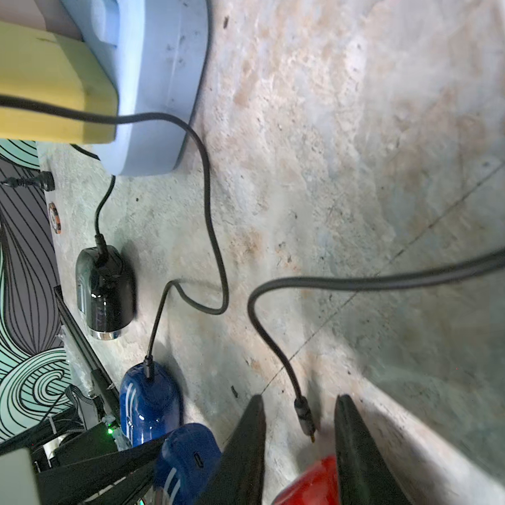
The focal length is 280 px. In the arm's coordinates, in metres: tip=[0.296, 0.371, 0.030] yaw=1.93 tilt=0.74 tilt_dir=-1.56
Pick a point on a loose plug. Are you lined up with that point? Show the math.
Loose plug: pixel (304, 415)
Spot straight below the gripper: (333, 377)
Gap right in the image: about -0.012 m
Gap up in the image: about -0.022 m
Image right, in the arm's axes = (cos(yaw), sin(yaw)) = (cos(1.93), sin(1.93)) = (-0.352, 0.936)
Image up, in the arm's axes = (-sin(yaw), cos(yaw)) = (-0.936, -0.352)
Move = gap right * image right + gap up * image up = -0.012 * (-0.352, 0.936) + (-0.022) * (-0.936, -0.352) = (0.025, -0.003) m
New position = tip + move = (0.296, 0.371) + (0.025, -0.003) = (0.321, 0.368) m
Length of the move = sqrt(0.025^2 + (-0.003)^2) = 0.025 m
Lined up (within 0.02 m)? 0.025 >= 0.02, so no
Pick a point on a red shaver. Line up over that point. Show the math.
Red shaver: pixel (304, 481)
Spot straight below the gripper: (333, 377)
Gap right in the image: about 0.000 m
Gap up in the image: about -0.032 m
Image right, in the arm's axes = (cos(yaw), sin(yaw)) = (cos(1.93), sin(1.93)) = (-0.352, 0.936)
Image up, in the arm's axes = (-sin(yaw), cos(yaw)) = (-0.936, -0.352)
Move = gap right * image right + gap up * image up = 0.000 * (-0.352, 0.936) + (-0.032) * (-0.936, -0.352) = (0.030, 0.011) m
New position = tip + move = (0.296, 0.371) + (0.030, 0.011) = (0.326, 0.382) m
Length of the move = sqrt(0.030^2 + 0.011^2) = 0.032 m
Lined up already (within 0.02 m)? 0.032 >= 0.02, so no
